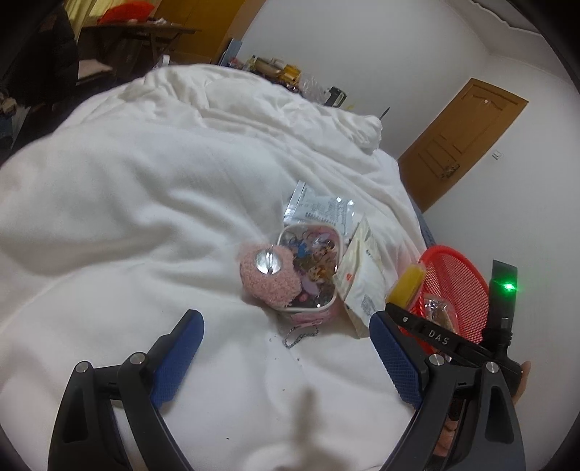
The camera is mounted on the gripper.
the brown door at x=460, y=141 depth from viewpoint = 147.2 cm.
the spot at pixel x=469, y=280 depth from viewpoint = 39.3 cm.
the spot at pixel x=141, y=198 depth from viewpoint = 11.8 cm.
the spot at pixel x=246, y=179 depth from viewpoint = 19.4 cm.
the spot at pixel x=257, y=322 depth from viewpoint = 16.6 cm.
the spot at pixel x=212, y=323 depth from viewpoint = 13.0 cm.
